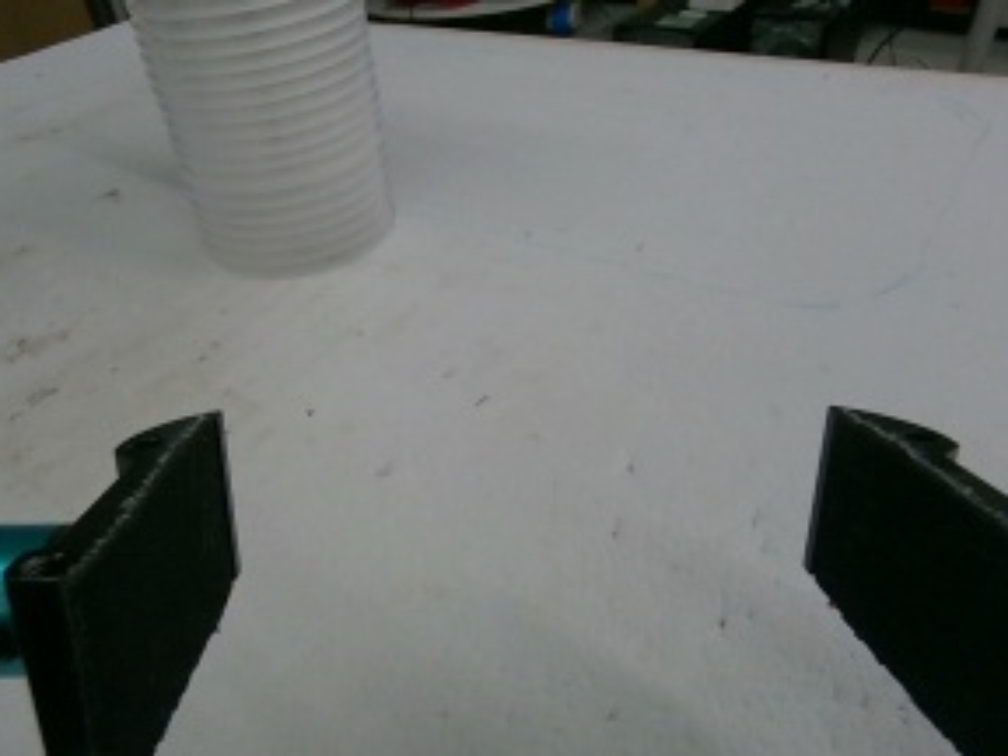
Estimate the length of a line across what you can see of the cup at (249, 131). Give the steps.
Physical span ≈ 6.9 cm
Endpoints: (172, 145), (382, 109)
Span in pixels = sqrt((382 - 172)^2 + (145 - 109)^2) = 213 px
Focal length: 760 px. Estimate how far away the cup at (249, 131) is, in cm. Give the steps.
Depth = focal length * physical span / span in pixels = 760 * 6.9 / 213 = 24.6 cm
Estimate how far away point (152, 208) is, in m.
0.312
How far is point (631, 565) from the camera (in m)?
0.151
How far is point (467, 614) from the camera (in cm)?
14.6
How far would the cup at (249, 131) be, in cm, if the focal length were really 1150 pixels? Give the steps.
Depth = focal length * physical span / span in pixels = 1150 * 6.9 / 213 = 37.3 cm
